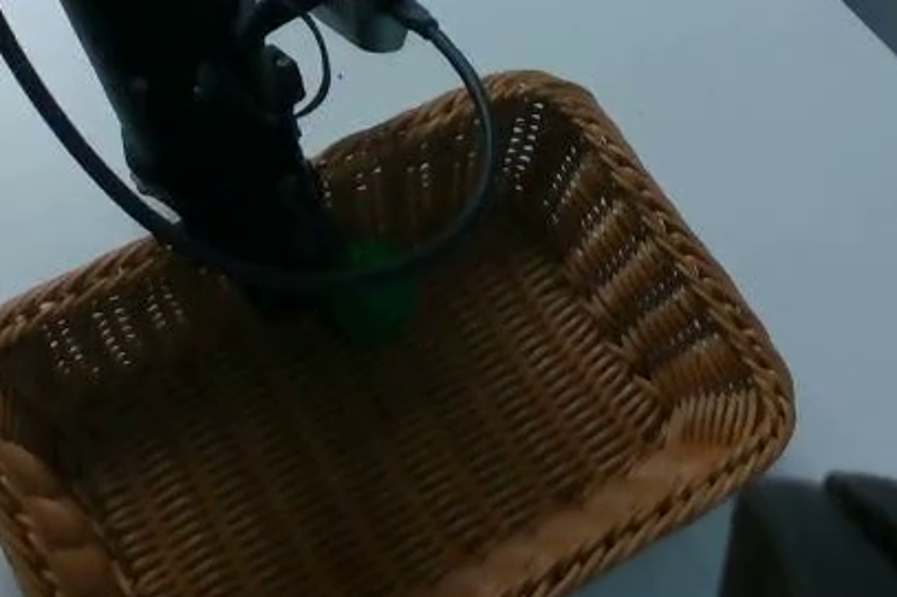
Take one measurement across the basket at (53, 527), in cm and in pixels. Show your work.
Real span ≈ 29.5 cm
Opposite edges: (20, 586), (717, 262)
Apparent span = √((717 - 20)² + (586 - 262)²) = 769 px
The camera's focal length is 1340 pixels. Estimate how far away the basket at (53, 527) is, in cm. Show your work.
Distance from the camera = focal length · real span / apparent span = 1340 · 29.5 / 769 = 51.4 cm
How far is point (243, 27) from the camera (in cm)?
45.4
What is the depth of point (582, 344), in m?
0.584
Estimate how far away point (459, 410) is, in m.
0.567
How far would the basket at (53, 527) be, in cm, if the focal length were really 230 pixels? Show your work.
Distance from the camera = focal length · real span / apparent span = 230 · 29.5 / 769 = 8.8 cm
